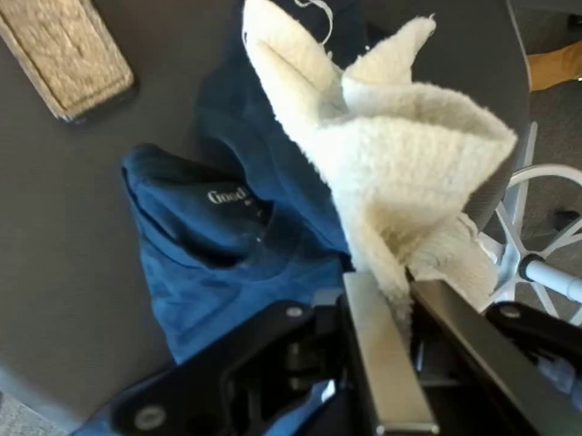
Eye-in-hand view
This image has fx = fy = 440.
navy garment position in the image: [294, 267]
